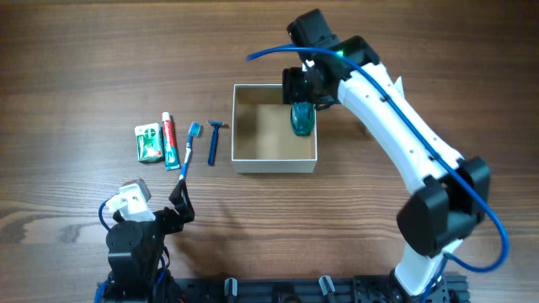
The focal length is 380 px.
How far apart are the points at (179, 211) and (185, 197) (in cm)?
4.5
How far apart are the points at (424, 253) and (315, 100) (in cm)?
33.4
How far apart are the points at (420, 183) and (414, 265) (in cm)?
21.3
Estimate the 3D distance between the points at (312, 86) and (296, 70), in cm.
7.9
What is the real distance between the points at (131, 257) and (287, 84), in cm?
40.2
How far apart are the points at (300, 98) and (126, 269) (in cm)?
40.9
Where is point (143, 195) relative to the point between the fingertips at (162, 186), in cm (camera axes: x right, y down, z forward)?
-4.2, 2.0, 0.7
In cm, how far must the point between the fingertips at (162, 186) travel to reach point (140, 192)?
4.8
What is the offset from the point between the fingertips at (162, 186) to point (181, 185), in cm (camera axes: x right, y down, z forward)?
4.7, -0.5, -3.8
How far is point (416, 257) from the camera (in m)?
0.58
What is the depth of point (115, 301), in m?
0.59
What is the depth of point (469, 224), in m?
0.49
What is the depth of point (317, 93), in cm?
65.8
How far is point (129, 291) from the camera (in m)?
0.61
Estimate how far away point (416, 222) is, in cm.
47.4
